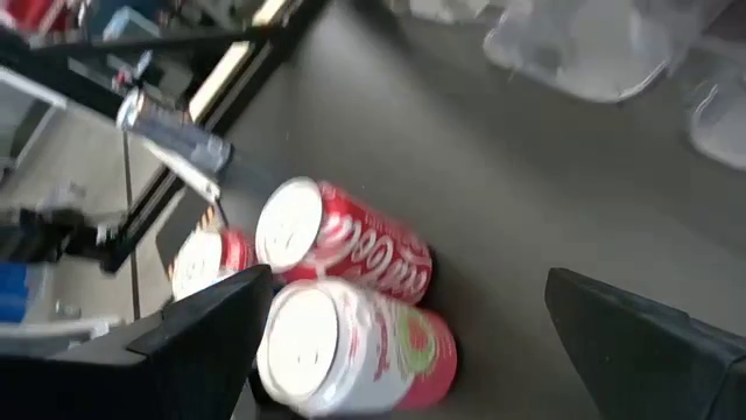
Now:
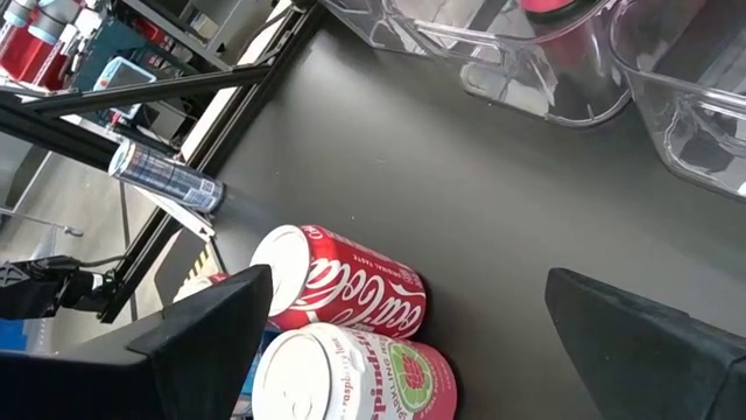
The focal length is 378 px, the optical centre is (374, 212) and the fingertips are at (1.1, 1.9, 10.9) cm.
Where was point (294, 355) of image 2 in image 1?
[304, 308]
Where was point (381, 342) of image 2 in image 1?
[388, 304]
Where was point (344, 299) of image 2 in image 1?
[353, 258]
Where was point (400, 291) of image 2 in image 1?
[408, 256]
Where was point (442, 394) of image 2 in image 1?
[443, 359]
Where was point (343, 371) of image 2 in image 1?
[350, 327]
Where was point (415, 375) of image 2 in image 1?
[419, 338]
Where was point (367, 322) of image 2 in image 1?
[375, 282]
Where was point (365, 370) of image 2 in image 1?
[372, 328]
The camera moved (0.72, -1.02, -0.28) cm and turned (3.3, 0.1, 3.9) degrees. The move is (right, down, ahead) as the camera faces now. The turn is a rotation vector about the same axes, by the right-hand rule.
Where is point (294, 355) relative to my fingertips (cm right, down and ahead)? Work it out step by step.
Same point in image 1: (304, 308)
Lens distortion: small
With the camera's turn undone = (304, 308) rotated by (-3.3, -0.1, -3.9) degrees = (310, 336)
Shift in y = 336 - 355 = -19 px
Pixels from centre = 336 - 212 = 124 px
Depth = (focal length × move down - pixels from centre × move ahead) / shift = (378 × (-1.02) - 124 × (-0.28)) / (-19) = (-385.56 - (-34.72)) / (-19) = -350.84 / (-19) = 18.5 cm
Right of the camera = (x - centre x) × depth / focal length = (294 - 374) × 18.5 / 378 = -3.9 cm
Down from the camera = (y - centre y) × depth / focal length = (355 - 212) × 18.5 / 378 = 7.0 cm
Offset = (right, down, depth) - fingertips = (-3.9, 7.0, 18.5) - (1.1, 1.9, 10.9) = (-5.0, 5.1, 7.6) cm
Between the fingers? no
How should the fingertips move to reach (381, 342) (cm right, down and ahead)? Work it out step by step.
Same point in image 1: (388, 304)
Lens distortion: small
With the camera's turn undone = (388, 304) rotated by (-3.3, -0.1, -3.9) degrees = (395, 326)
Shift in y = 326 - 342 = -16 px
Pixels from centre = 326 - 212 = 114 px
Depth = (focal length × move down - pixels from centre × move ahead) / shift = (378 × (-1.02) - 114 × (-0.28)) / (-16) = (-385.56 - (-31.92)) / (-16) = -353.64 / (-16) = 22.1 cm
Right of the camera = (x - centre x) × depth / focal length = (381 - 374) × 22.1 / 378 = 0.4 cm
Down from the camera = (y - centre y) × depth / focal length = (342 - 212) × 22.1 / 378 = 7.6 cm
Offset = (right, down, depth) - fingertips = (0.4, 7.6, 22.1) - (1.1, 1.9, 10.9) = (-0.7, 5.7, 11.2) cm
Between the fingers? no
